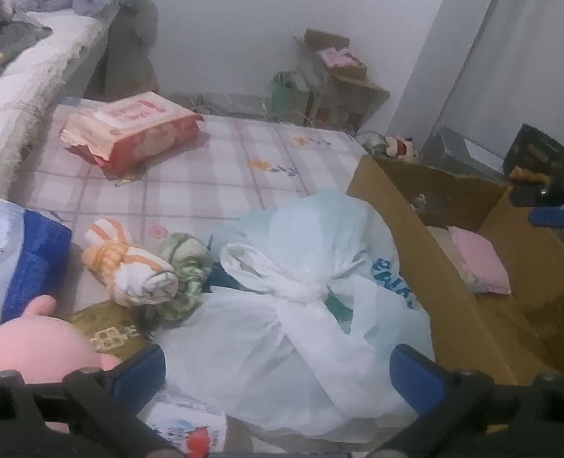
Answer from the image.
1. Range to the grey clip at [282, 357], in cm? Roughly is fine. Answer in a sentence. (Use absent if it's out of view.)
absent
2. Find the checked floor mat and give the pixel. (Use absent if it's out of view.)
[193, 174]
3. In this picture, how far from the camera is the surface at [451, 136], in cm? Roughly is fine. Tell me briefly.
133 centimeters, roughly.
4. Point to a cardboard box. (Use absent if it's out of view.)
[523, 316]
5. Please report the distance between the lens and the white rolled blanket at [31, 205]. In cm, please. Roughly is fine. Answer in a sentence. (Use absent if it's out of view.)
absent
